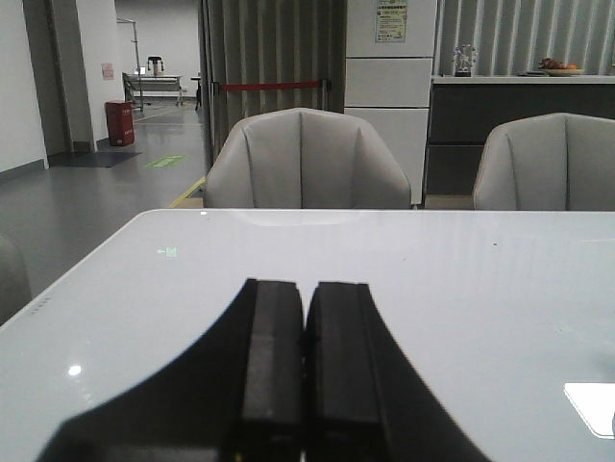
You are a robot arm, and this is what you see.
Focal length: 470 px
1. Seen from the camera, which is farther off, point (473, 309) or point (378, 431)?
point (473, 309)
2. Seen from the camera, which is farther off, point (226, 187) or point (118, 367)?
point (226, 187)
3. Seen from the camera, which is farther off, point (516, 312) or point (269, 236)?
point (269, 236)
